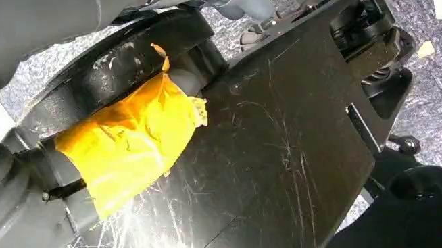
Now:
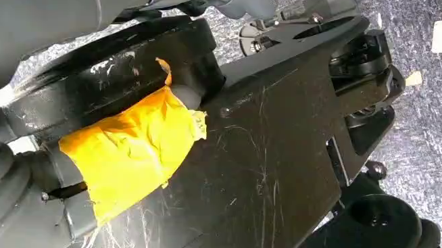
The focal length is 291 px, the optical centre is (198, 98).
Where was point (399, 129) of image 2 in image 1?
[423, 104]
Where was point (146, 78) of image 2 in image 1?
[147, 66]
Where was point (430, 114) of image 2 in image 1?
out of view
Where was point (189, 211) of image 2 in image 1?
[217, 194]
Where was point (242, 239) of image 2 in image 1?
[279, 219]
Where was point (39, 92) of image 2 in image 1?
[48, 98]
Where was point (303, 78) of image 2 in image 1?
[307, 47]
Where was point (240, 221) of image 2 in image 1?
[273, 200]
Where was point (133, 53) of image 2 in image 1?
[132, 44]
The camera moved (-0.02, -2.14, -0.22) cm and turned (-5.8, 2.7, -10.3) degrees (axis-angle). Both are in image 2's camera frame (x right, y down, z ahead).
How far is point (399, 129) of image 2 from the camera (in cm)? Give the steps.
In image 1: (423, 104)
Lens distortion: small
With the camera's turn undone = (423, 104) rotated by (5.8, -2.7, 10.3) degrees = (399, 112)
Parallax in y = 112 − 129 = -17 px
Pixels from centre = 112 − 98 = 14 px
Depth = (focal length × move down − pixels from centre × move ahead) ÷ parallax = (291 × (-2.14) − 14 × (-0.22)) ÷ (-17) = (-622.74 − (-3.08)) ÷ (-17) = -619.66 ÷ (-17) = 36.5 cm
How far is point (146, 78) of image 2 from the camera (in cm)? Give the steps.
In image 1: (147, 66)
Lens distortion: small
With the camera's turn undone = (147, 66) rotated by (5.8, -2.7, 10.3) degrees = (141, 25)
Parallax in y = 25 − 78 = -53 px
Pixels from centre = 25 − 98 = -73 px
Depth = (focal length × move down − pixels from centre × move ahead) ÷ parallax = (291 × (-2.14) − (-73) × (-0.22)) ÷ (-53) = (-622.74 − 16.06) ÷ (-53) = -638.8 ÷ (-53) = 12.1 cm
